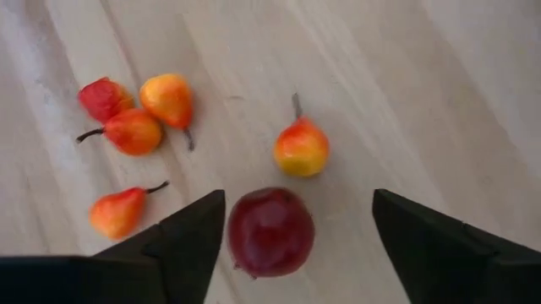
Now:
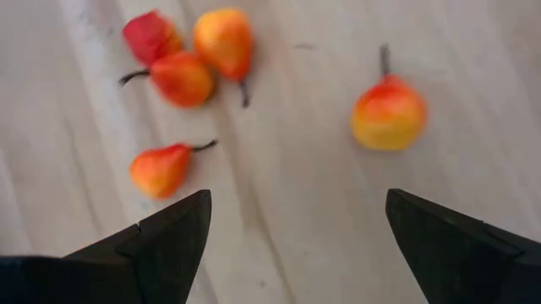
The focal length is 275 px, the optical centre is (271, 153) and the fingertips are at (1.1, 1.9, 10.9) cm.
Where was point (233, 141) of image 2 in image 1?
[183, 180]
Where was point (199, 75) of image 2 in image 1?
[148, 127]
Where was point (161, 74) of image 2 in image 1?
[115, 130]
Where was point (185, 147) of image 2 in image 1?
[140, 190]
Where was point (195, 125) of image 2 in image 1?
[148, 170]
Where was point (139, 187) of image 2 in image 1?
[98, 230]
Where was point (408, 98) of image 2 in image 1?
[315, 134]
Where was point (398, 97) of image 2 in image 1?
[307, 134]
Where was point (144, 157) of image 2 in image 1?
[102, 202]
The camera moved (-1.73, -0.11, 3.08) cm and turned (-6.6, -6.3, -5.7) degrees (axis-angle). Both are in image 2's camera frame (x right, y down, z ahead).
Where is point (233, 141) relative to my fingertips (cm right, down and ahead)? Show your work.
Same point in image 1: (183, 180)
Lens distortion: small
Without the rotation = (183, 180) rotated by (6.6, 6.3, 5.7) degrees = (215, 141)
Disparity in x = 215 - 233 = -18 px
Pixels from centre = 215 - 271 = -56 px
Depth = (focal length × move right - pixels from centre × move ahead) / disparity = (275 × (-1.73) - (-56) × 3.08) / (-18) = (-475.75 - (-172.48)) / (-18) = -303.27 / (-18) = 16.8 cm
Right of the camera = (x - centre x) × depth / focal length = (233 - 271) × 16.8 / 275 = -2.3 cm
Down from the camera = (y - centre y) × depth / focal length = (141 - 153) × 16.8 / 275 = -0.7 cm
From the fingertips = (right, down, depth) - fingertips = (-2.3, -0.7, 16.8) - (1.1, 1.9, 10.9) = (-3.4, -2.6, 5.9) cm
Is that point where the fingertips would close? no
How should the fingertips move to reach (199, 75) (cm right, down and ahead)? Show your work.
Same point in image 1: (148, 127)
Lens distortion: small
Without the rotation = (148, 127) rotated by (6.6, 6.3, 5.7) degrees = (185, 86)
Disparity in x = 185 - 199 = -14 px
Pixels from centre = 185 - 271 = -86 px
Depth = (focal length × move right - pixels from centre × move ahead) / disparity = (275 × (-1.73) - (-86) × 3.08) / (-14) = (-475.75 - (-264.88)) / (-14) = -210.87 / (-14) = 15.1 cm
Right of the camera = (x - centre x) × depth / focal length = (199 - 271) × 15.1 / 275 = -4.0 cm
Down from the camera = (y - centre y) × depth / focal length = (75 - 153) × 15.1 / 275 = -4.3 cm
From the fingertips = (right, down, depth) - fingertips = (-4.0, -4.3, 15.1) - (1.1, 1.9, 10.9) = (-5.1, -6.2, 4.2) cm
Is that point where the fingertips would close? no
